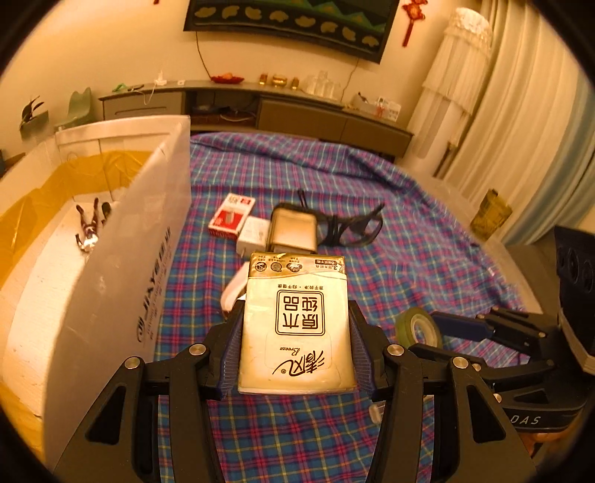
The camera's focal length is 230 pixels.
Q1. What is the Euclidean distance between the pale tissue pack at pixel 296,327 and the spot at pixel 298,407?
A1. 9.9 cm

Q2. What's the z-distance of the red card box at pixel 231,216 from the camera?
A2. 25.9 cm

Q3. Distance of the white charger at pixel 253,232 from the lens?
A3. 23.9 cm

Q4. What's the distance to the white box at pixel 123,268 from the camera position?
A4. 9.8 cm

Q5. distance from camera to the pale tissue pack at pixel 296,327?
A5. 9.9 cm

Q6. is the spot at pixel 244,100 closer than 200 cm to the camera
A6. Yes

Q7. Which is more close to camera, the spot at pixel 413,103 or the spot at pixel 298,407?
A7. The spot at pixel 298,407

